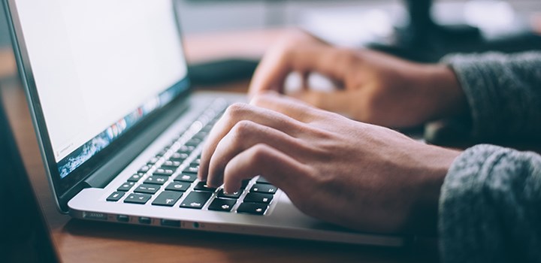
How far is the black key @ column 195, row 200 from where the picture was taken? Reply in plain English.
Around 47.3 cm.
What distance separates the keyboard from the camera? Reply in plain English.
The camera is 50.1 cm from the keyboard.
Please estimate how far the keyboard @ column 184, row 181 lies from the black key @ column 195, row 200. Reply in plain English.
That's roughly 3.1 cm.
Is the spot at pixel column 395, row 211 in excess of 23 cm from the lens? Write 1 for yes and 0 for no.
1
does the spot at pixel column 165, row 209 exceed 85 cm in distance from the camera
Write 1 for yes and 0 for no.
0
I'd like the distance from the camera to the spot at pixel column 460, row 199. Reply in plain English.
It's about 42.5 cm away.
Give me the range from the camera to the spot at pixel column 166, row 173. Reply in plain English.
I'd say 51.6 cm.
